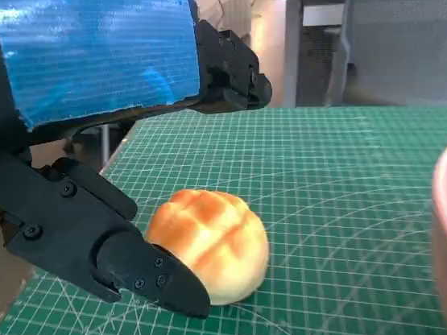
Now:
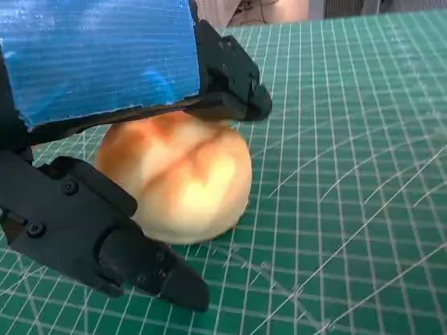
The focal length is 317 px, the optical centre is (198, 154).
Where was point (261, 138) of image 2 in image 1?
[268, 215]
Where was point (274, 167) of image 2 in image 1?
[281, 241]
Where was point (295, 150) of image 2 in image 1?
[295, 227]
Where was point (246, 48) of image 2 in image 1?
[246, 130]
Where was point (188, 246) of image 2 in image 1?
[222, 307]
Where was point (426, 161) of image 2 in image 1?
[394, 239]
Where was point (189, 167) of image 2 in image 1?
[229, 248]
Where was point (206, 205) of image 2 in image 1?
[242, 277]
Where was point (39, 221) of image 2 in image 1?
on the gripper
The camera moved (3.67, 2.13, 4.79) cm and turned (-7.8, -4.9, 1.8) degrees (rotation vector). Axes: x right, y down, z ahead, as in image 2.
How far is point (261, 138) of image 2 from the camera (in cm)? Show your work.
In image 1: (268, 215)
Lens distortion: small
Without the rotation = (268, 215) rotated by (7.8, 4.9, -1.8) degrees = (297, 169)
Shift in x = 297 - 261 = 36 px
Pixels from centre = 297 - 198 = 99 px
Depth = (focal length × move right - pixels from centre × move ahead) / shift = (317 × 3.67 - 99 × 4.79) / 36 = (1163.39 - 474.21) / 36 = 689.18 / 36 = 19.1 cm
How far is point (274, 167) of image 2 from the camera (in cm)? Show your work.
In image 1: (281, 241)
Lens distortion: small
Without the rotation = (281, 241) rotated by (7.8, 4.9, -1.8) degrees = (310, 195)
Shift in x = 310 - 274 = 36 px
Pixels from centre = 310 - 198 = 112 px
Depth = (focal length × move right - pixels from centre × move ahead) / shift = (317 × 3.67 - 112 × 4.79) / 36 = (1163.39 - 536.48) / 36 = 626.91 / 36 = 17.4 cm
